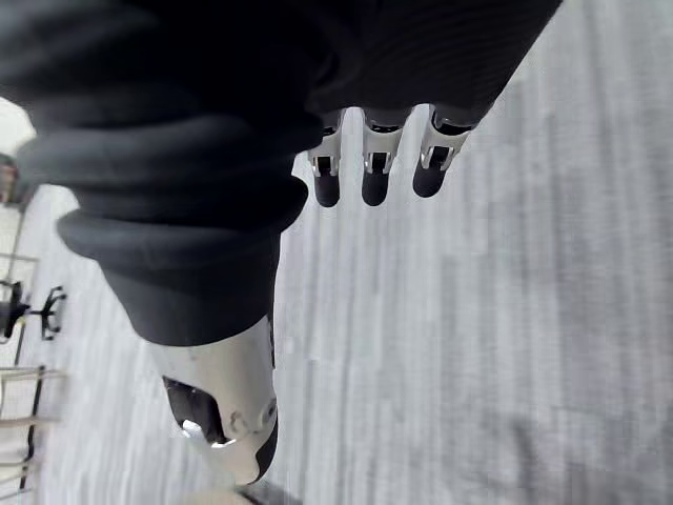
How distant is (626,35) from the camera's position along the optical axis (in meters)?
0.456

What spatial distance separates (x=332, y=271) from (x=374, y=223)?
15.1cm

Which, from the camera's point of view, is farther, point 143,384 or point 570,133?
point 143,384

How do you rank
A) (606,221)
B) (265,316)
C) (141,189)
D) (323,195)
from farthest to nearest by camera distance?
(606,221) → (323,195) → (265,316) → (141,189)

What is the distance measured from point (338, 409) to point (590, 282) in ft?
1.639

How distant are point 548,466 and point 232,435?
0.534 m

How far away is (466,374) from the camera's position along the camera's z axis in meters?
0.516

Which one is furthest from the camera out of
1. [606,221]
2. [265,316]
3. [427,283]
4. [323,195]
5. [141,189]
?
[427,283]

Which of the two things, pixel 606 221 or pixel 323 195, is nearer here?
pixel 323 195

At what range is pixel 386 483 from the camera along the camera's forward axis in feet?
1.865

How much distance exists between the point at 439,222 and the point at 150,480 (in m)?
1.365

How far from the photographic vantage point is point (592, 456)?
0.402 metres

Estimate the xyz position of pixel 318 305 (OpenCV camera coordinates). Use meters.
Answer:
(-0.023, 0.098, 0.762)

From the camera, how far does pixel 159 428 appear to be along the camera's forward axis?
120.4 centimetres

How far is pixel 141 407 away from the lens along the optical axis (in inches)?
52.26

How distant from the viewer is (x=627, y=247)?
1.381 feet

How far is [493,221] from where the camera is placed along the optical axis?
1.743ft

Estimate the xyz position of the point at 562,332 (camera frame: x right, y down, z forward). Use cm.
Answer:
(33.2, 9.6, 44.9)

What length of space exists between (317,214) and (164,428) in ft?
3.277

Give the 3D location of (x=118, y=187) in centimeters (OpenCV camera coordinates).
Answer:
(-3.1, -1.1, 4.7)

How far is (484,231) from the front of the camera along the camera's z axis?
1.768 ft

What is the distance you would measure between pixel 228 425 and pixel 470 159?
0.620 metres

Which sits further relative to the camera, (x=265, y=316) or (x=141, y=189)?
(x=265, y=316)
